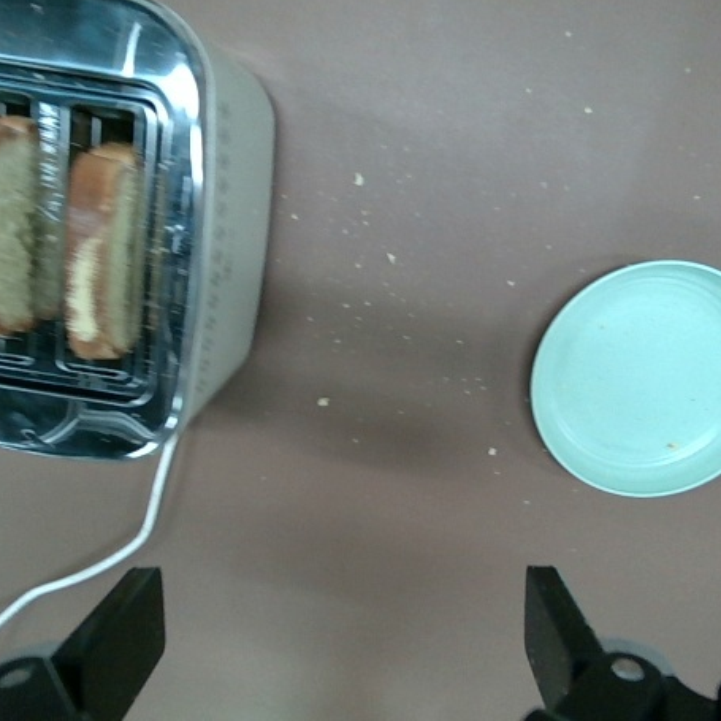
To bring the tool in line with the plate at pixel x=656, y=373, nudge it right.
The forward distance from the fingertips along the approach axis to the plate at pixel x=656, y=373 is 343 millimeters.
